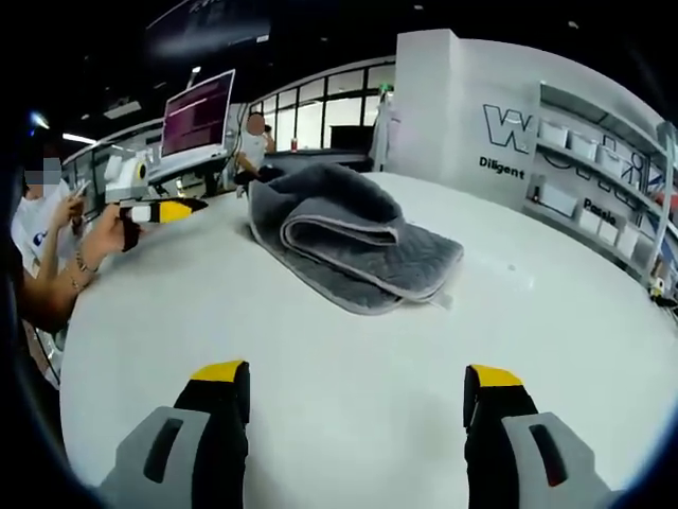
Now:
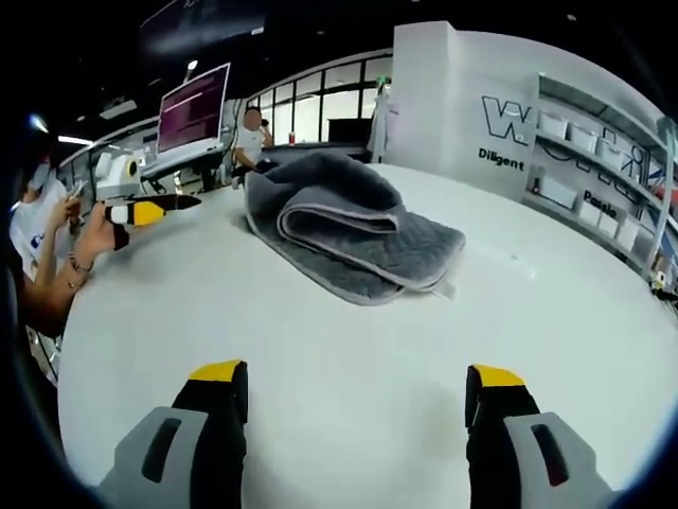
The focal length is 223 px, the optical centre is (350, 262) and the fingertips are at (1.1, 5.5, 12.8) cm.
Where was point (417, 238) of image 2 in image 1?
[417, 249]
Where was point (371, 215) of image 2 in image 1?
[372, 227]
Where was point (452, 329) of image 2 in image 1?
[449, 338]
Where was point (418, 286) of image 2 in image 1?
[417, 297]
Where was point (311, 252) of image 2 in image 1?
[314, 263]
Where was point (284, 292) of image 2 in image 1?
[287, 300]
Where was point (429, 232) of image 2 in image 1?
[429, 244]
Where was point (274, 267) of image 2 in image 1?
[277, 275]
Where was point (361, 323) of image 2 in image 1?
[360, 332]
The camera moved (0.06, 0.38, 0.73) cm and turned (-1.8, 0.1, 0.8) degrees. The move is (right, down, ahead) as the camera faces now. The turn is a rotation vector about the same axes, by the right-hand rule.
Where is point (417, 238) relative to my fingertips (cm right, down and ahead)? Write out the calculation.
Match in image 1: (417, 249)
Lens distortion: small
With the camera's turn undone = (417, 249) rotated by (1.8, -0.1, -0.8) degrees = (416, 241)
Disparity in y = 241 - 238 = 3 px, too small to triangulate
Depth: about 24.9 cm
Right of the camera: about 7.8 cm
Down from the camera: about -2.8 cm
Offset = (right, down, depth) - fingertips = (7.8, -2.8, 24.9) - (1.1, 5.5, 12.8) = (6.7, -8.3, 12.1) cm
Would the fingertips close on that exact spot? no
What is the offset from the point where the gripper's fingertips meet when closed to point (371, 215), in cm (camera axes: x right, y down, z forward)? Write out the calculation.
Match in image 1: (372, 227)
Lens distortion: small
With the camera's turn undone = (372, 227) rotated by (1.8, -0.1, -0.8) degrees = (371, 219)
Disparity in y = 219 - 215 = 4 px, too small to triangulate
Depth: about 23.6 cm
Right of the camera = (x - centre x) * depth / focal length = (371 - 350) * 23.6 / 223 = 2.2 cm
Down from the camera = (y - centre y) * depth / focal length = (215 - 262) * 23.6 / 223 = -5.0 cm
Offset = (right, down, depth) - fingertips = (2.2, -5.0, 23.6) - (1.1, 5.5, 12.8) = (1.1, -10.5, 10.8) cm
Would the fingertips close on that exact spot? no
